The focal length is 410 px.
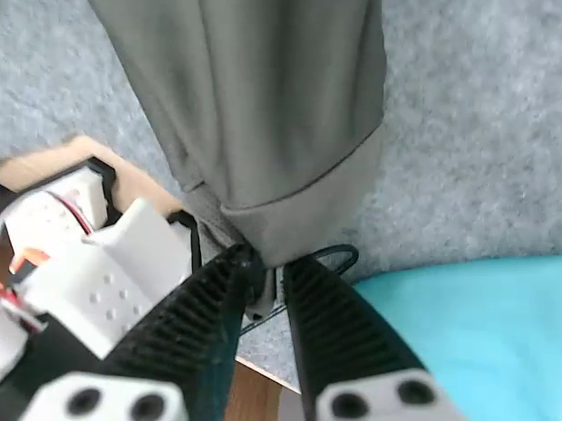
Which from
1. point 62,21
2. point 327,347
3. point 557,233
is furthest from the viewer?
point 557,233

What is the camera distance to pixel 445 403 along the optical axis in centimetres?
7.3

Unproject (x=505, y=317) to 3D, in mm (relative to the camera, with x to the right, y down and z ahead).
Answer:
(123, 59, 228)

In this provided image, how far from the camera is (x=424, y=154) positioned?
198 mm

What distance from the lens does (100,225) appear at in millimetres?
224

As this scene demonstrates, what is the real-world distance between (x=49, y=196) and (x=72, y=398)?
0.171 metres

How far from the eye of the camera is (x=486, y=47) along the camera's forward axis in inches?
6.74

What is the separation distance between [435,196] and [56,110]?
0.195 meters

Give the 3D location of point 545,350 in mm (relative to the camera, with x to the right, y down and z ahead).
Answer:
(150, 80, 235)

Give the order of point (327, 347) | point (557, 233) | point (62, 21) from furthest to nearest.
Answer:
point (557, 233)
point (62, 21)
point (327, 347)

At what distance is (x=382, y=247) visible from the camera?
0.228 meters

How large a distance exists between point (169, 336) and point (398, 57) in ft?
0.481

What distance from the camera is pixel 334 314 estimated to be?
0.101m

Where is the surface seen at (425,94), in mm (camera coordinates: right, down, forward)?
(64, -52, 184)

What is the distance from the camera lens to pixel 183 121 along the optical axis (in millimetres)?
147

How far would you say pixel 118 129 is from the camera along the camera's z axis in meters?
0.207

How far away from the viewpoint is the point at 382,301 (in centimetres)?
22.7

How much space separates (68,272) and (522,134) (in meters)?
0.199

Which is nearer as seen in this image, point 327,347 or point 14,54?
point 327,347

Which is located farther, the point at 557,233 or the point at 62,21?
the point at 557,233

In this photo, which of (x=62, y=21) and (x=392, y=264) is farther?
(x=392, y=264)

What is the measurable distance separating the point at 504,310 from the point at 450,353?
3.9cm

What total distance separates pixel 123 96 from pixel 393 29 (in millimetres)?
127
